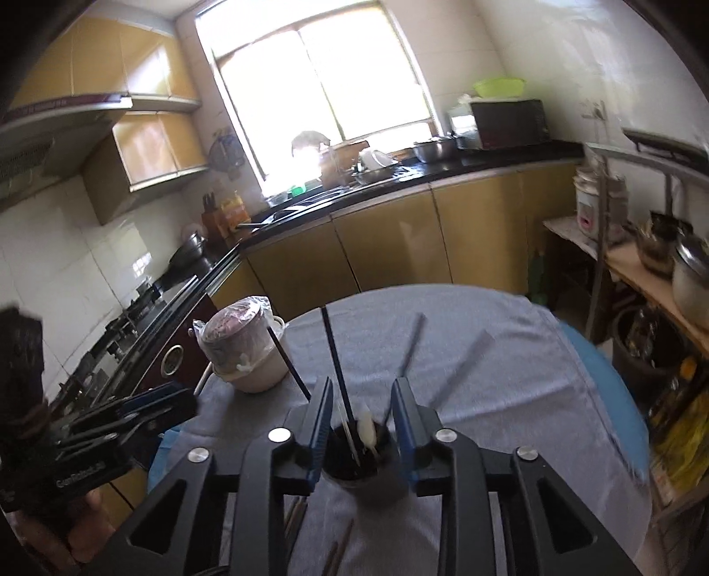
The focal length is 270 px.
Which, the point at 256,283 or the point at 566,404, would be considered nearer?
the point at 566,404

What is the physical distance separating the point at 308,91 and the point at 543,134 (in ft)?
4.386

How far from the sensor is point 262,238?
1096 millimetres

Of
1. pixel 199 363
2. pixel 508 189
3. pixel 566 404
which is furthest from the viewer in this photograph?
pixel 508 189

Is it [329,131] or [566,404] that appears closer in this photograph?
[566,404]

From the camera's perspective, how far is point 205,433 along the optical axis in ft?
1.504

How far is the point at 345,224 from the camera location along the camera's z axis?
42.04 inches

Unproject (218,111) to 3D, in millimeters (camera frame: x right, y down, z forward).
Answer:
(-867, -1239, 1168)

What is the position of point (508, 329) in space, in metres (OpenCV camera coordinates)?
(0.264, 0.031, 0.429)

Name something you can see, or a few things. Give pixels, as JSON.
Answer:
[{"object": "cup", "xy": [360, 468]}, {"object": "black chopstick", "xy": [335, 363]}]

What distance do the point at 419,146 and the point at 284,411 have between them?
137.3cm

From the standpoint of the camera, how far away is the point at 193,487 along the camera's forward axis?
54mm

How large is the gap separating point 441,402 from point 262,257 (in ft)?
3.342

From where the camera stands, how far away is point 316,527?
26.5cm

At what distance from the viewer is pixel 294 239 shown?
110.1cm

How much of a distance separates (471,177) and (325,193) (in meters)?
0.789

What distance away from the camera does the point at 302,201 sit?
4.795ft

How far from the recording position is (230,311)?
0.498 m
